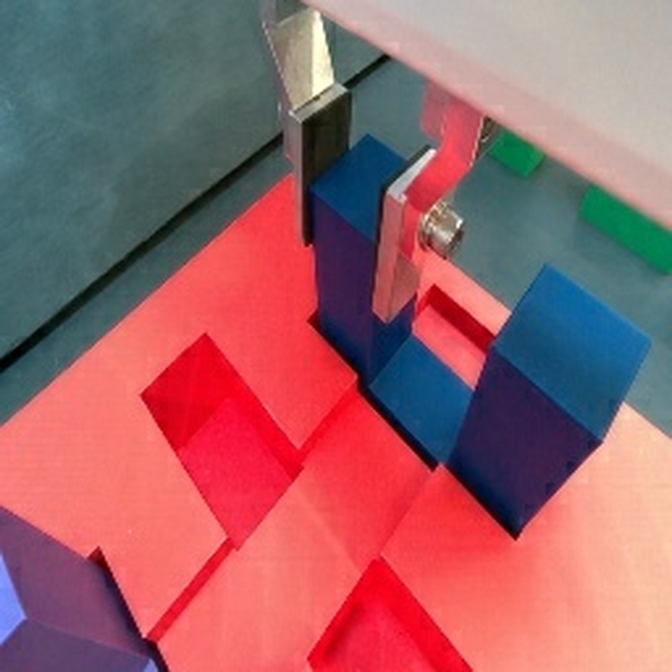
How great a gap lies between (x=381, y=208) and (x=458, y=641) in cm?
10.2

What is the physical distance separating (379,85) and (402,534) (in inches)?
12.27

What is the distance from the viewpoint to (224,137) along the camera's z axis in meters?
0.303

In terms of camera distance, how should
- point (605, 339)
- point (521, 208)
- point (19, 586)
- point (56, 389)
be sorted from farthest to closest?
point (521, 208), point (56, 389), point (605, 339), point (19, 586)

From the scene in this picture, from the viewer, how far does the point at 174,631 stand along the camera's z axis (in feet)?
0.456

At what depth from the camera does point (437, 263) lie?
19.4 cm

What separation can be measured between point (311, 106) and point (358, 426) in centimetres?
9.3

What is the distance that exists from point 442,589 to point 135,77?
0.289 meters

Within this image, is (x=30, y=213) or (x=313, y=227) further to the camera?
(x=30, y=213)

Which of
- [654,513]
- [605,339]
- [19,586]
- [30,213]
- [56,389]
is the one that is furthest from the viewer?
[30,213]

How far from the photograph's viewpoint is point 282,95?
0.129 meters

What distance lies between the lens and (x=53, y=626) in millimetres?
94

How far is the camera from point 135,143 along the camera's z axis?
27.3 cm

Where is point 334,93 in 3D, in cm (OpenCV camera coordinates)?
(0.2, -6.1, 13.5)

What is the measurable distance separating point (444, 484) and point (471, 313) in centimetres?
6.1

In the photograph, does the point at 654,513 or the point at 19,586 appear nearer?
the point at 19,586

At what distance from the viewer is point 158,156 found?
28.1 centimetres

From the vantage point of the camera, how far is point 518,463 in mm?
127

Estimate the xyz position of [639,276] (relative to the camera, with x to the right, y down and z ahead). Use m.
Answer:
(0.194, -0.029, 0.253)

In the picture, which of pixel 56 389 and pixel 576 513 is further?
pixel 56 389

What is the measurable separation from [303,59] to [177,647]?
150mm

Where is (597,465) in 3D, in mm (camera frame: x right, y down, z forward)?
(98, 35, 148)

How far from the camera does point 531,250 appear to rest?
267mm
